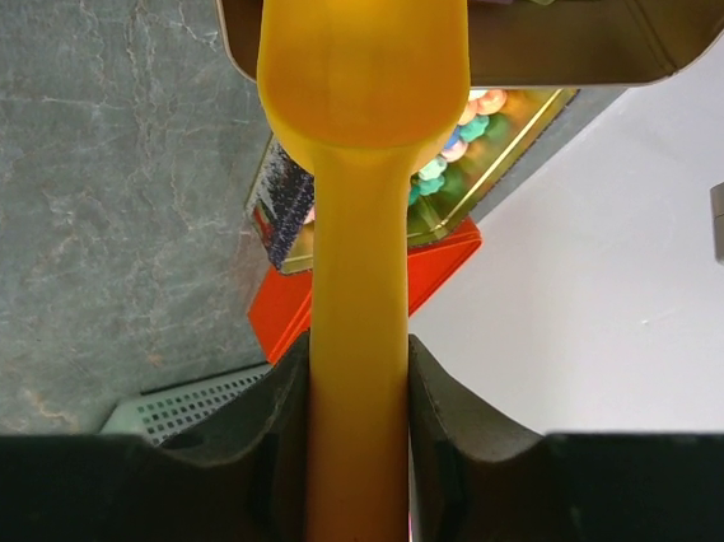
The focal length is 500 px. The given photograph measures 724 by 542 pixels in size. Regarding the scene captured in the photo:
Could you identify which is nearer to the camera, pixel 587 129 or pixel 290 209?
pixel 290 209

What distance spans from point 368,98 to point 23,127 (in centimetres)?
18.6

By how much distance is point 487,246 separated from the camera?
2.018ft

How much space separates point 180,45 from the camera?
0.711 feet

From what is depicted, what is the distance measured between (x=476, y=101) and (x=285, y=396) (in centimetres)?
30.1

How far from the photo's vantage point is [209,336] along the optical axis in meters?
0.504

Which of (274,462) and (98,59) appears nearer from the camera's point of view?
(274,462)

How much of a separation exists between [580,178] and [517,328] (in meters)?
0.189

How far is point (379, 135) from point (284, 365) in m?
0.056

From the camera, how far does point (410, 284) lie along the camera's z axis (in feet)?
1.887

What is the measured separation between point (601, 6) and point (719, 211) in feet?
0.443

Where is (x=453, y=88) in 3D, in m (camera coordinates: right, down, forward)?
(0.020, -0.039, 0.107)

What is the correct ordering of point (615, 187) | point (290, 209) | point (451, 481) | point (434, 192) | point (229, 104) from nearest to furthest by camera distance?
point (451, 481) → point (229, 104) → point (290, 209) → point (434, 192) → point (615, 187)

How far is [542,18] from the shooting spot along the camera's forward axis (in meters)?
0.216

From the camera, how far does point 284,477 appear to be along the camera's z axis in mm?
76

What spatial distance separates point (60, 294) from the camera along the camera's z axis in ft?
1.072

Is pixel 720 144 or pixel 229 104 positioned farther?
pixel 720 144

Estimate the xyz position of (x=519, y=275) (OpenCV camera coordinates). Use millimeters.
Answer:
(188, 5, 591)

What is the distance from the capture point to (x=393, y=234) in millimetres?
105

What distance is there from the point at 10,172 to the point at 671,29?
1.003ft

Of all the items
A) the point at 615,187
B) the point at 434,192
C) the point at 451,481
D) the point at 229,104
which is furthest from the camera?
the point at 615,187

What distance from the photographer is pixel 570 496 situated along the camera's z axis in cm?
3.4

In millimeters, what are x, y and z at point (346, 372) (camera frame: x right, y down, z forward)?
(-3, 21, 103)
